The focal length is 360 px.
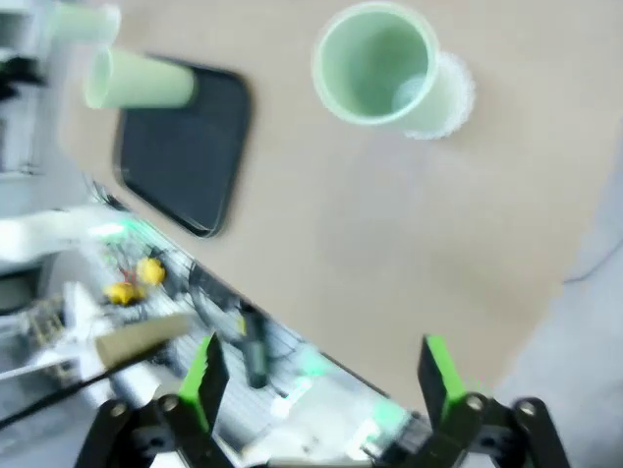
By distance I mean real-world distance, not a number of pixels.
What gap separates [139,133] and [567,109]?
2.235 feet

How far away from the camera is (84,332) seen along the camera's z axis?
1127 millimetres

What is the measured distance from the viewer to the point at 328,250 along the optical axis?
1.457 ft

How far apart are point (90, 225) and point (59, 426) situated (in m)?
3.007

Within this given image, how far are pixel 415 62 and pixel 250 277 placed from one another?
366 millimetres

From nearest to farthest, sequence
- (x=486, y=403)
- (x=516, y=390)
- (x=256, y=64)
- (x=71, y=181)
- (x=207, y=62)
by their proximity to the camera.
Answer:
(x=486, y=403) → (x=256, y=64) → (x=207, y=62) → (x=516, y=390) → (x=71, y=181)

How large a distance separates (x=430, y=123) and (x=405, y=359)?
279mm

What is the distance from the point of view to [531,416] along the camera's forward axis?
7.8 cm

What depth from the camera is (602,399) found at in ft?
2.923

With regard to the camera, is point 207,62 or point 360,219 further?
point 207,62

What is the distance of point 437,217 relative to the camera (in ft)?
1.210

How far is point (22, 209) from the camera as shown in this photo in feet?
10.702

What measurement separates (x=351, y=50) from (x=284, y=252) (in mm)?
288

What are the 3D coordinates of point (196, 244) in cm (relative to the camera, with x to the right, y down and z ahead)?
(-19.2, 1.6, 57.1)

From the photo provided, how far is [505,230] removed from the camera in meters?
0.333

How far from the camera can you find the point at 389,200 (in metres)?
0.394

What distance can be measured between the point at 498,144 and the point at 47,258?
14.976ft

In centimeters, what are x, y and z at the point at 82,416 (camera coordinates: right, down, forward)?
(-226.4, 176.5, 265.0)

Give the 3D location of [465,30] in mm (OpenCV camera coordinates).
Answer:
(164, -219, 314)

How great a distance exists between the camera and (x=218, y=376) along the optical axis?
0.410 ft

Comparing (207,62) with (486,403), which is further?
(207,62)

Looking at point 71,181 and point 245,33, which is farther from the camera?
point 71,181

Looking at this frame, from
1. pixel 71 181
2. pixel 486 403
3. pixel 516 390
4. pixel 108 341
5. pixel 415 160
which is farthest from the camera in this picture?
pixel 71 181
